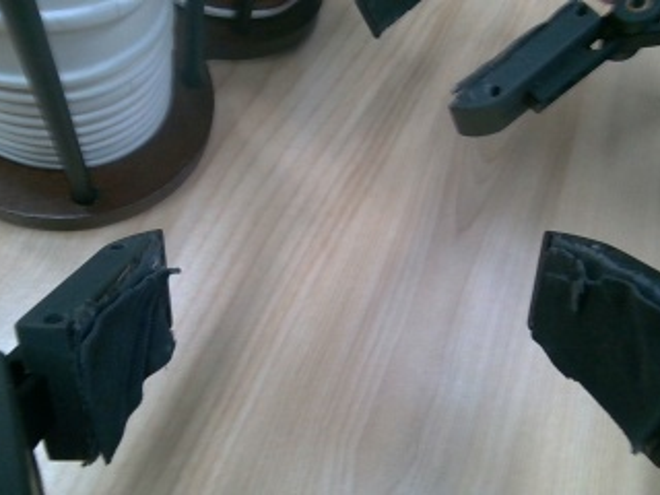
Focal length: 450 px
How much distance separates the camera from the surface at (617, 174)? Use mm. 263
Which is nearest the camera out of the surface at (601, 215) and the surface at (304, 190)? surface at (304, 190)
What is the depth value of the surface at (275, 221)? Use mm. 183
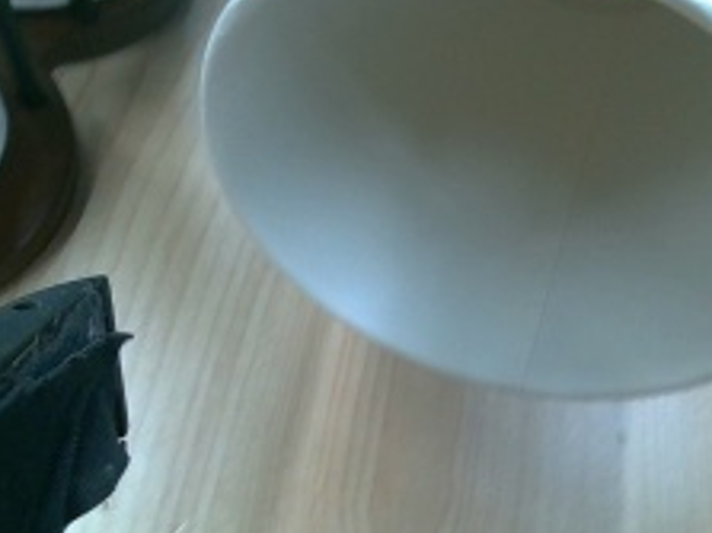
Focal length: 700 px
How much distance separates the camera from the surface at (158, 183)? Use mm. 223
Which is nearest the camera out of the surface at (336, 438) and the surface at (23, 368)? surface at (23, 368)
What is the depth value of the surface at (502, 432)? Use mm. 202
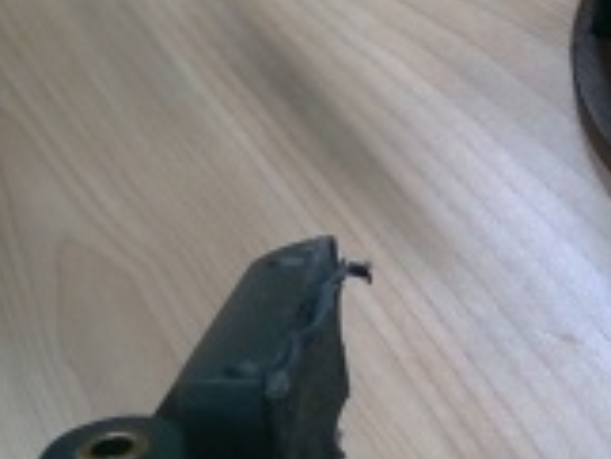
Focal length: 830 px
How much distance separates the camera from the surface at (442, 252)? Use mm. 188
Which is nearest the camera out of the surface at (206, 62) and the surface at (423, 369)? surface at (423, 369)
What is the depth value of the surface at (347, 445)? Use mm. 172
